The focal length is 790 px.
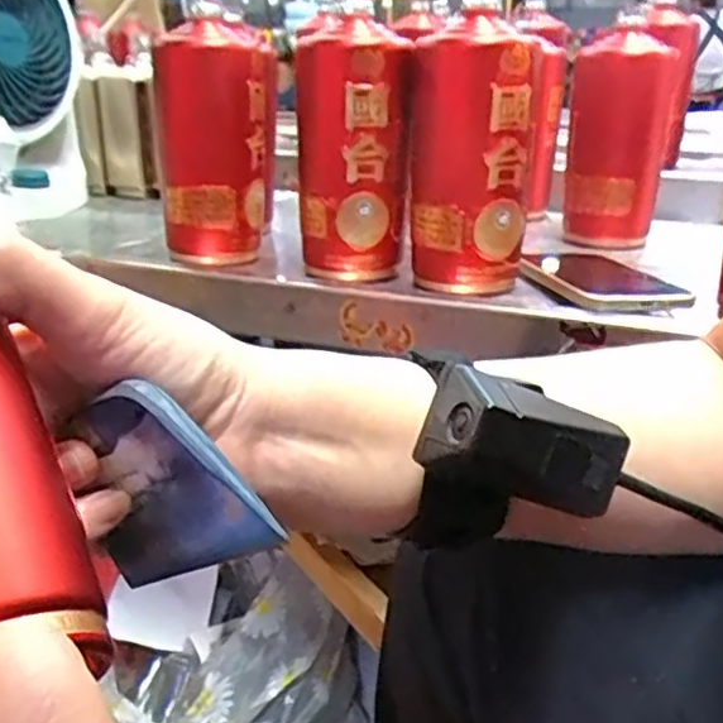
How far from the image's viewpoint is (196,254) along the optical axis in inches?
24.22

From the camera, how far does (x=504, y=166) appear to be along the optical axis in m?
0.517

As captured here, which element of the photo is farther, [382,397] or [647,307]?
[647,307]

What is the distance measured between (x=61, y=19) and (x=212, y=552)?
831mm

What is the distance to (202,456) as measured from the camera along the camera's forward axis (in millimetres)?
211

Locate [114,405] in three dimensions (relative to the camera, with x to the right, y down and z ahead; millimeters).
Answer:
(-69, 12, 218)

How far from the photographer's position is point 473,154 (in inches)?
21.43

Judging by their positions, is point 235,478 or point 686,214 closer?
point 235,478

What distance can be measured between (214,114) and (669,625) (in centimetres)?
49.2

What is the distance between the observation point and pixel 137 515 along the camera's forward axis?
0.775 feet

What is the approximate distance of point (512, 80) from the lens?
501 mm

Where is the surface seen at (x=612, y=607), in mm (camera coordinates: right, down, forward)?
(101, 99, 315)

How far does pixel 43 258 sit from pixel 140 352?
3.6 centimetres

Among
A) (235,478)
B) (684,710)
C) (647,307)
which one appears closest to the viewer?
(235,478)

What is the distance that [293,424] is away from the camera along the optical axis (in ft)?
0.819

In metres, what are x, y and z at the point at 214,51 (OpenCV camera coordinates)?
(-0.113, -0.238, 0.605)

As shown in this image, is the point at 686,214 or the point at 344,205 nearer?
the point at 344,205

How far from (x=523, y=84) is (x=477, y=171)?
0.218 ft

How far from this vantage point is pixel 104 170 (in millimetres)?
964

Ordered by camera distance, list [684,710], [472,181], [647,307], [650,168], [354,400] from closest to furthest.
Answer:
[354,400]
[684,710]
[647,307]
[472,181]
[650,168]

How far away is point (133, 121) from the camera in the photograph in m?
0.982

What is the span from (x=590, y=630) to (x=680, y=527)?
56 mm
